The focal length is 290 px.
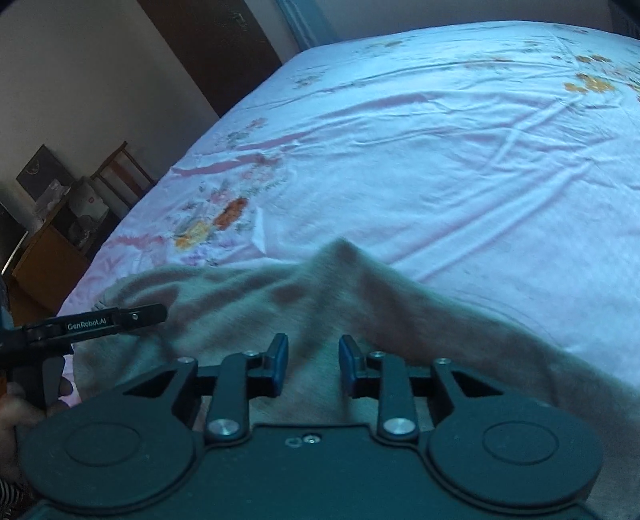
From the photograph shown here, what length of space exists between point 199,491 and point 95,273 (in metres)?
0.669

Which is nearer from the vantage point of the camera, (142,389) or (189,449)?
(189,449)

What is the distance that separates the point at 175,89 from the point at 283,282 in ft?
7.984

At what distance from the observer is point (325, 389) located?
0.530ft

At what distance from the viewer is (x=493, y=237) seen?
0.609ft

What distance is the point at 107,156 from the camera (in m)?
1.617

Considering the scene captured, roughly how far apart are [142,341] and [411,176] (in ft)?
0.993

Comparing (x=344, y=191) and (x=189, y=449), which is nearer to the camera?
(x=189, y=449)

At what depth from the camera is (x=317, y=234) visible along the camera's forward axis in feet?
0.910

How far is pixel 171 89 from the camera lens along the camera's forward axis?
183.0 centimetres

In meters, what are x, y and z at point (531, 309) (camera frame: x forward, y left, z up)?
(0.144, -0.132, -0.023)

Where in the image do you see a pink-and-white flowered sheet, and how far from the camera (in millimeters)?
[460,168], 242 millimeters

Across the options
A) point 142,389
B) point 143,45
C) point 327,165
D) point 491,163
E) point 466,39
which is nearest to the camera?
point 142,389

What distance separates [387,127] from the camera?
338 millimetres

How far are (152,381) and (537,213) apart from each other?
0.834 ft

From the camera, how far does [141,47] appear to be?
148.9cm

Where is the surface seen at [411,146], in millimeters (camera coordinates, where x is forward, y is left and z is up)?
(292, -108, 137)

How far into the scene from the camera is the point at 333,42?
1245 mm
